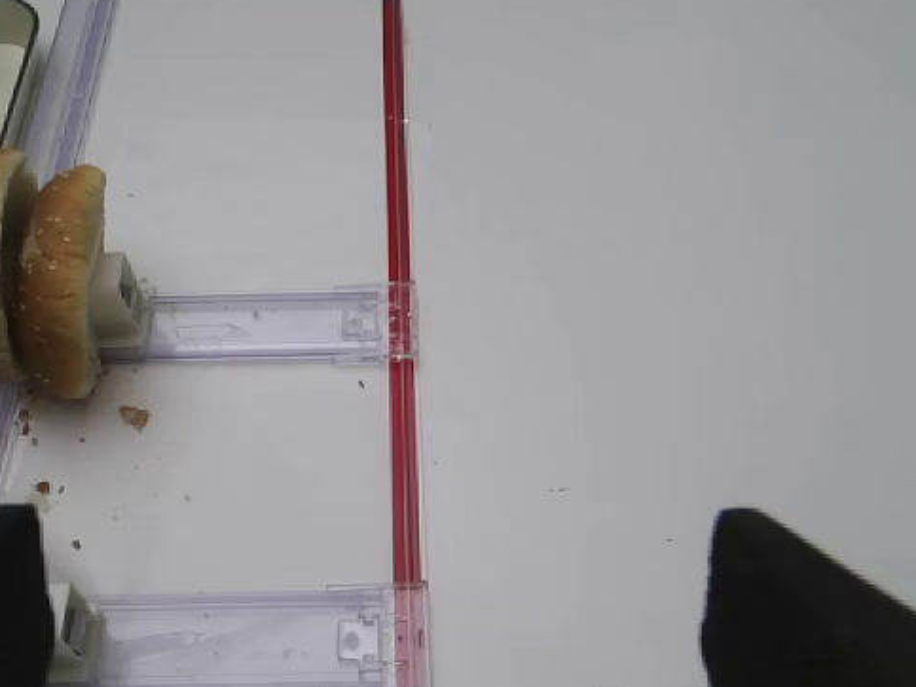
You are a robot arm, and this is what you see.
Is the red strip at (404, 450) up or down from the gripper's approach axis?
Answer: Down.
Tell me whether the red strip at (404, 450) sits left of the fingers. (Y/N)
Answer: N.
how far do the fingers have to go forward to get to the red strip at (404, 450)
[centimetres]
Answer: 22.3 cm.
